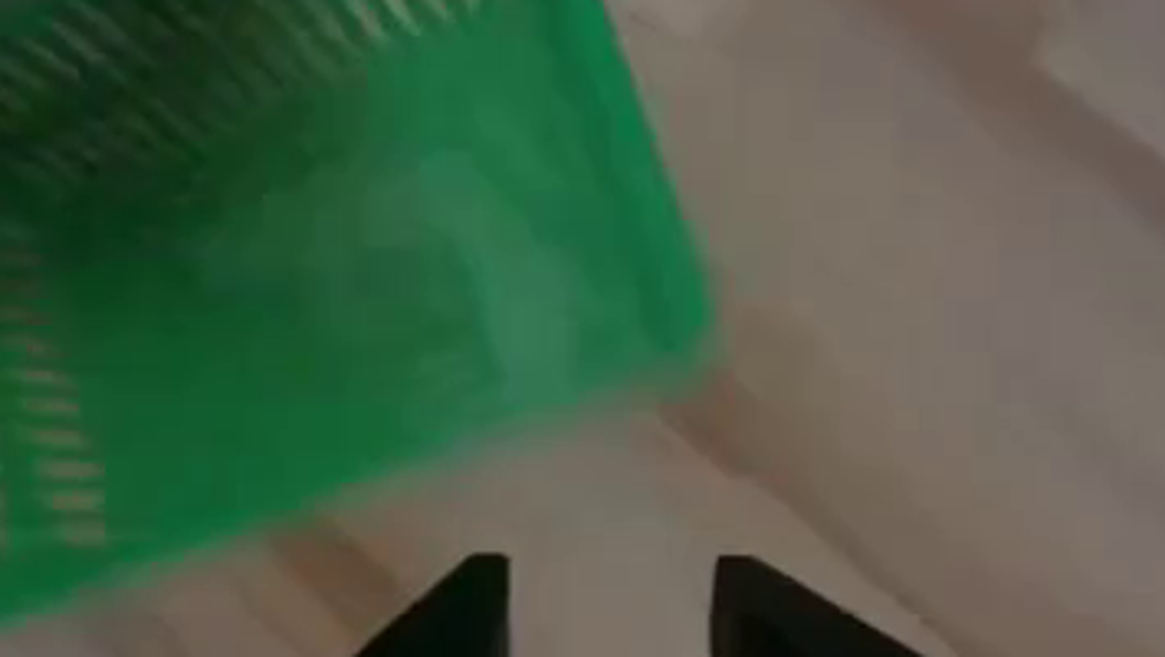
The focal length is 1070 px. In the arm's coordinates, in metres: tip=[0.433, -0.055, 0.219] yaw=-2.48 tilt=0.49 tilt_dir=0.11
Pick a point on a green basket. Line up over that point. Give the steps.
Green basket: pixel (267, 136)
Going straight down, the gripper lands at: (882, 424)
Gap right in the image ≈ -0.151 m
Gap up in the image ≈ 0.081 m
Image right, in the arm's axes = (cos(yaw), sin(yaw)) = (cos(-2.48), sin(-2.48)) = (-0.789, -0.614)
Image up, in the arm's axes = (-sin(yaw), cos(yaw)) = (0.614, -0.789)
Move = gap right * image right + gap up * image up = -0.151 * (-0.789, -0.614) + 0.081 * (0.614, -0.789) = (0.169, 0.029) m
Goal = tip + move = (0.433, -0.055) + (0.169, 0.029) = (0.602, -0.026) m
Length of the move = sqrt(0.169^2 + 0.029^2) = 0.171 m
Lined up already (within 0.02 m)? 0.171 >= 0.02, so no
